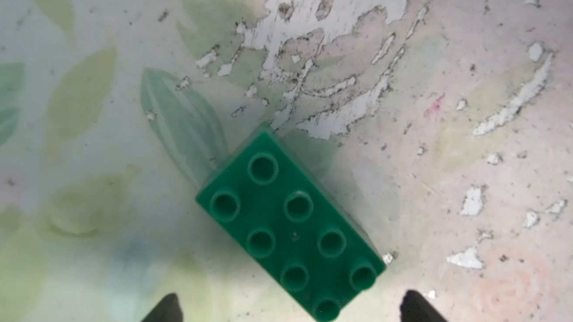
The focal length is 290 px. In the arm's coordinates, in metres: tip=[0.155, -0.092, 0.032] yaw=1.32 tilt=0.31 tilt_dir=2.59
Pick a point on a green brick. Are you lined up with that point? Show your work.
Green brick: pixel (290, 235)
Spot straight below the gripper: (291, 295)
Offset right in the picture ≈ 0.000 m
Offset up in the picture ≈ 0.019 m
Picture right, in the arm's axes = (cos(yaw), sin(yaw)) = (cos(1.32), sin(1.32)) = (0.248, 0.969)
Picture up, in the arm's axes = (-sin(yaw), cos(yaw)) = (-0.969, 0.248)
Move = offset right × picture right + offset up × picture up = 0.000 × (0.248, 0.969) + 0.019 × (-0.969, 0.248) = (-0.018, 0.005) m
New position = tip + move = (0.155, -0.092) + (-0.018, 0.005) = (0.137, -0.087) m
Length of the move = √((-0.018)² + 0.005²) = 0.019 m
Lined up (within 0.02 m)? 0.019 < 0.02, so yes
